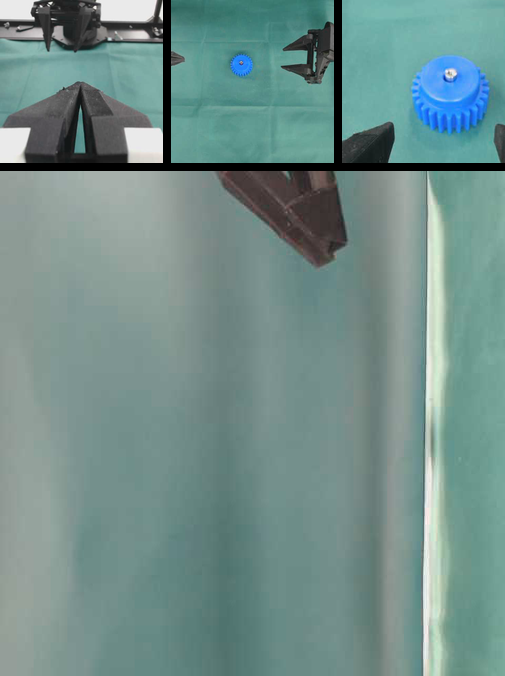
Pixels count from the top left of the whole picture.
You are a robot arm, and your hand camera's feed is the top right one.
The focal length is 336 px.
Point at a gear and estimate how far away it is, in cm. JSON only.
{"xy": [450, 94], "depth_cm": 31.9}
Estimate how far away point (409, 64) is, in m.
0.399
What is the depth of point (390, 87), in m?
0.381
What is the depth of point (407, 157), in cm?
33.4
